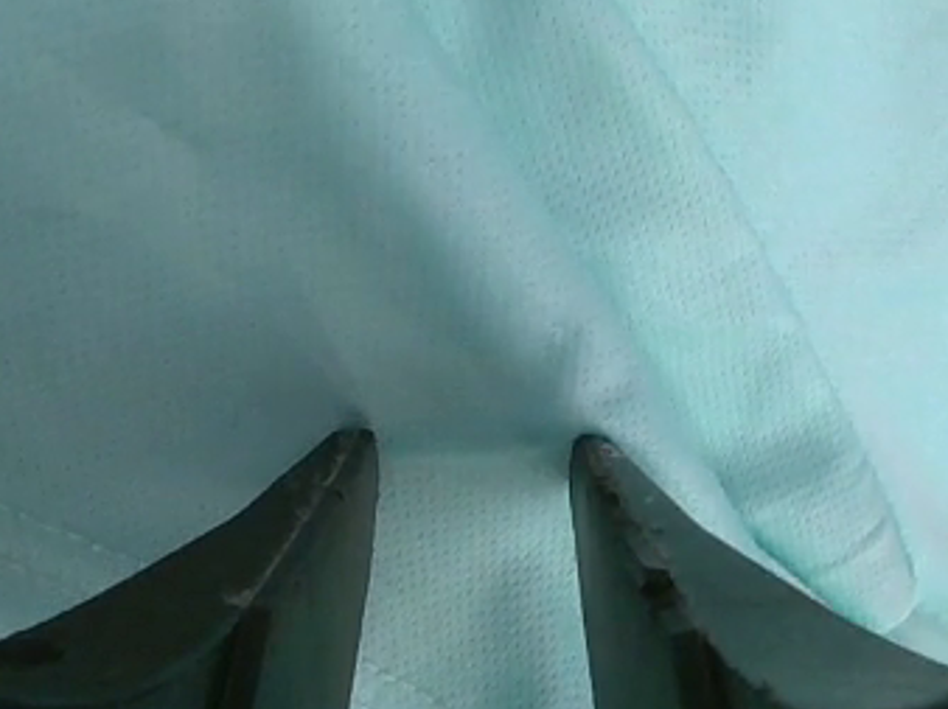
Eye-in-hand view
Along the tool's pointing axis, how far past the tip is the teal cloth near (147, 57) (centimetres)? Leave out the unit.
2.3
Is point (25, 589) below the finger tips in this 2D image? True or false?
True.
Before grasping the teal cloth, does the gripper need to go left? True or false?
True.
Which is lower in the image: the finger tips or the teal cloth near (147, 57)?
The finger tips.
